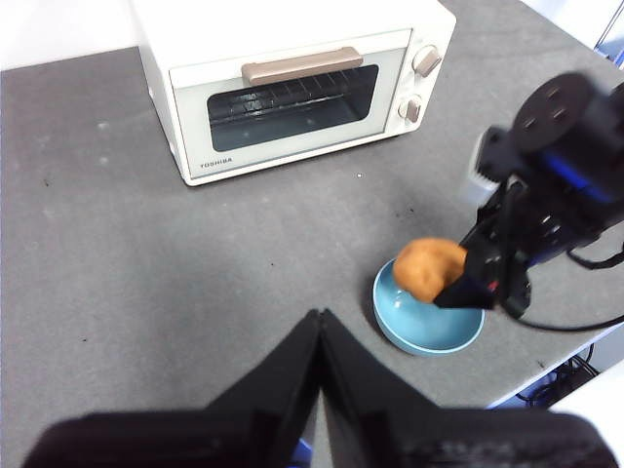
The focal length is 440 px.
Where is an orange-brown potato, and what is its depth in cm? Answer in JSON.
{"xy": [430, 262], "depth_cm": 43.6}
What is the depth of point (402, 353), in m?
0.50
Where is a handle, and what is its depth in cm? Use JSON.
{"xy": [334, 60], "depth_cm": 48.2}
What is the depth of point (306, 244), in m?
0.57
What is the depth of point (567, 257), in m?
0.60
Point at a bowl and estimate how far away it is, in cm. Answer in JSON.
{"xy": [423, 329], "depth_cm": 50.5}
